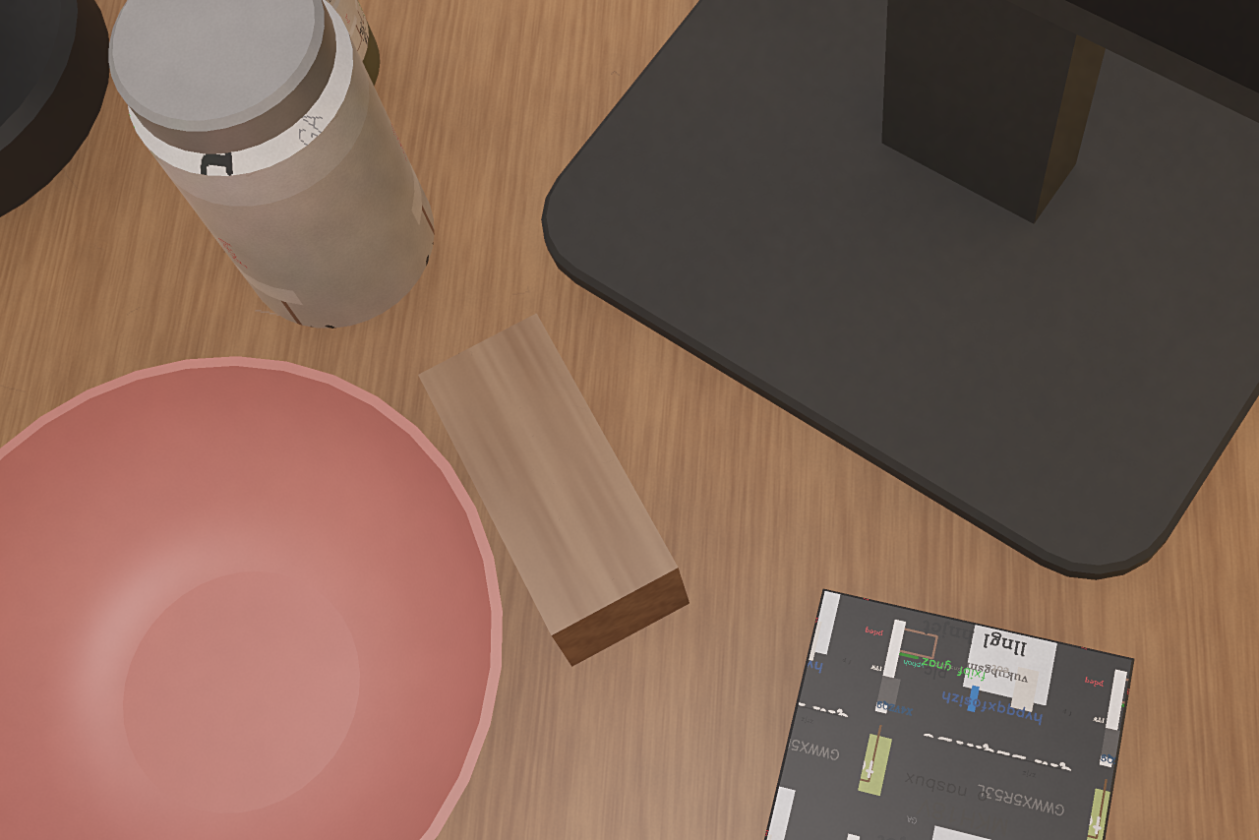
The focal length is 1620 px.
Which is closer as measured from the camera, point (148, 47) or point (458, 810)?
point (148, 47)

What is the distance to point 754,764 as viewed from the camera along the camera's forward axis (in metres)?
0.456

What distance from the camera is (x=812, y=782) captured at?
1.399 feet

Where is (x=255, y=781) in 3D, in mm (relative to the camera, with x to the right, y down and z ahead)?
(-108, 105, 467)

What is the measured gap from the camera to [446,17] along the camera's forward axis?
566 millimetres

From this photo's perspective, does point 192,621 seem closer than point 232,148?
No

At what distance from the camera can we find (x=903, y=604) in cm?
46.8

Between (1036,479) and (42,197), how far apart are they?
0.346 meters

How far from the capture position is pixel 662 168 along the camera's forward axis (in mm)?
521

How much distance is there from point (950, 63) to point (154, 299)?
0.268m

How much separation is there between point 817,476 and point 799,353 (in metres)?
0.038

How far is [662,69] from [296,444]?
17.3 cm

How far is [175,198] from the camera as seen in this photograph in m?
0.551

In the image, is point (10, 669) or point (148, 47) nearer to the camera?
point (148, 47)

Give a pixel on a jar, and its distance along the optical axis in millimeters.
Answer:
[278,150], 429 millimeters

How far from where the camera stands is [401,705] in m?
0.467

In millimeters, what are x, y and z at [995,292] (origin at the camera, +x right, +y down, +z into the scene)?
(111, -39, 490)

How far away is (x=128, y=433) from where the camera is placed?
48.1 cm
